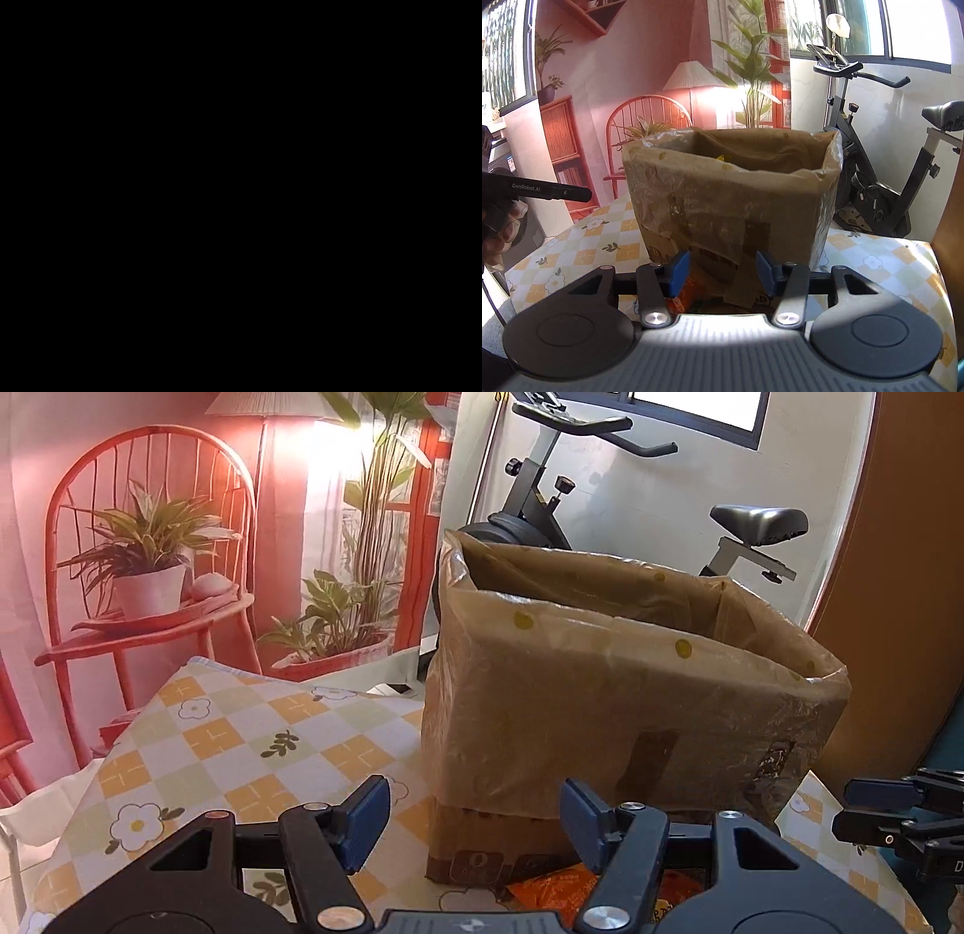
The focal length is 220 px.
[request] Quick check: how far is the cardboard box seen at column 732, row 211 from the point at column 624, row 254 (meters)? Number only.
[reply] 0.33
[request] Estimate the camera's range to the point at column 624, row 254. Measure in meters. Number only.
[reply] 0.45
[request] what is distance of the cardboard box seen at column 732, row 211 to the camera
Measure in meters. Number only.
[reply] 0.23
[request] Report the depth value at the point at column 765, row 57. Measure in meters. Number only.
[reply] 0.90
